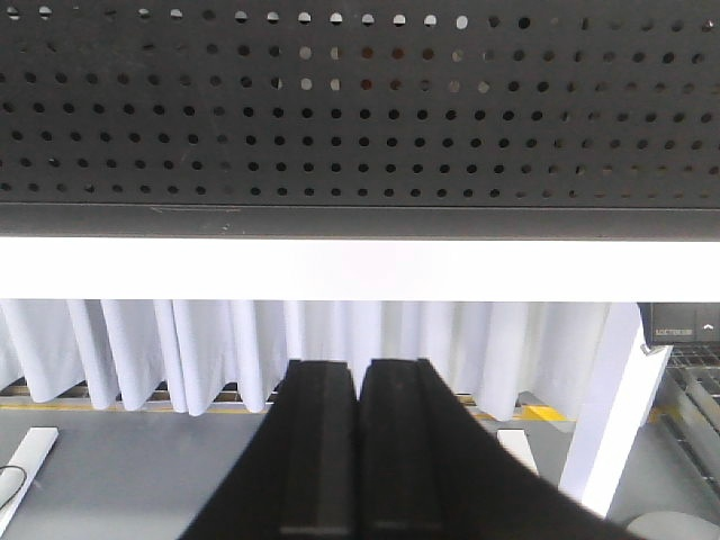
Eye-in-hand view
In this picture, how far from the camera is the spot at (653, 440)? approximately 134.0 centimeters
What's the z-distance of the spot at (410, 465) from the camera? approximately 7.9 centimeters
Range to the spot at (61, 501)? approximately 114.9 centimeters
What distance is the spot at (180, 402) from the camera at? approximately 113.0 centimeters
